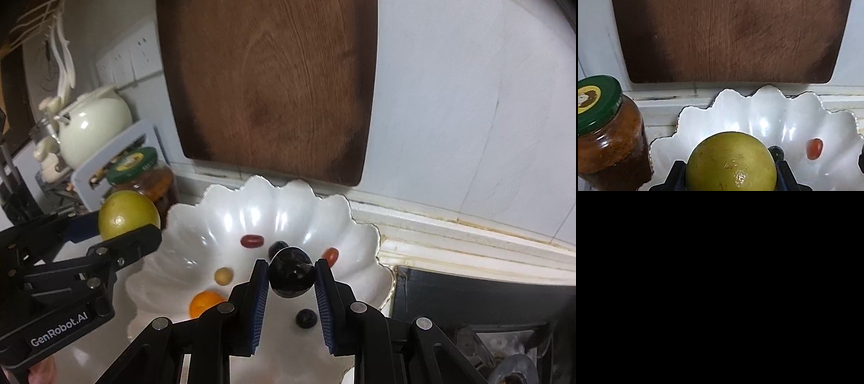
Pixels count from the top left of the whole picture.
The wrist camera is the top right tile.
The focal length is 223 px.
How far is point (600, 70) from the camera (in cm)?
29.2
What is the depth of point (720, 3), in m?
0.213
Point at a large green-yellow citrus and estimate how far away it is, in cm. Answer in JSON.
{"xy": [730, 176], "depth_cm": 9.3}
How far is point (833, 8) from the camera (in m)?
0.212
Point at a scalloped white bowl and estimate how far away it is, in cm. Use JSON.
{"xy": [837, 174], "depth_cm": 26.6}
